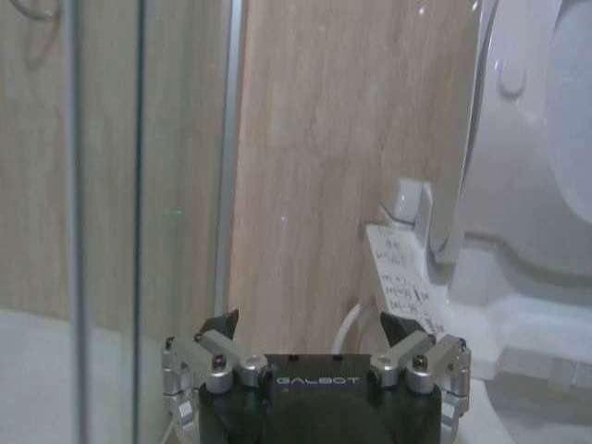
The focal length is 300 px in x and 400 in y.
Input: Which is further off, point <330, 170> or point <208, 61>?
Output: Point <330, 170>.
Input: I'd like to know how much farther point <502, 119> is than point <122, 20> from where the camera is. Answer in centimeters.
Output: 6.5 cm.
Input: I want to know how far point <208, 61> is from point <122, 20>. Answer in centimeters.
Output: 30.5 cm.
Input: From the camera, how far is point <81, 371>? Answer in centimeters.
Output: 33.7 cm.
